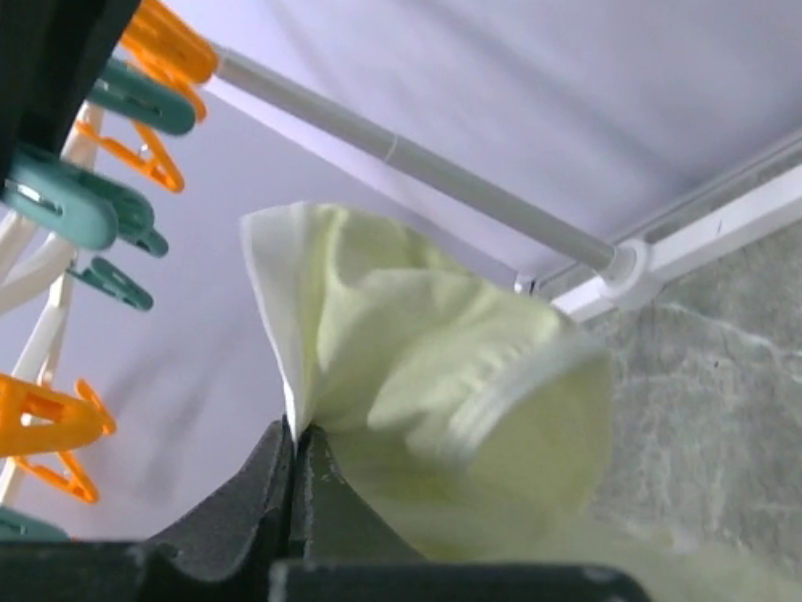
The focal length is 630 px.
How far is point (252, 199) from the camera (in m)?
0.70
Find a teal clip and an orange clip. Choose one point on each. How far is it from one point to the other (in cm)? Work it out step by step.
Teal clip: pixel (124, 89), depth: about 20.8 cm
Orange clip: pixel (74, 482), depth: about 54.2 cm
Offset in the image plane: about 24.5 cm
Depth offset = 54.2 - 20.8 = 33.4 cm
Total distance = sqrt(offset in the image plane^2 + depth offset^2) = sqrt(24.5^2 + 33.4^2) = 41.4 cm
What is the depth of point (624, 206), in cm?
64.1
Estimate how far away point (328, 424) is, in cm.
14.3
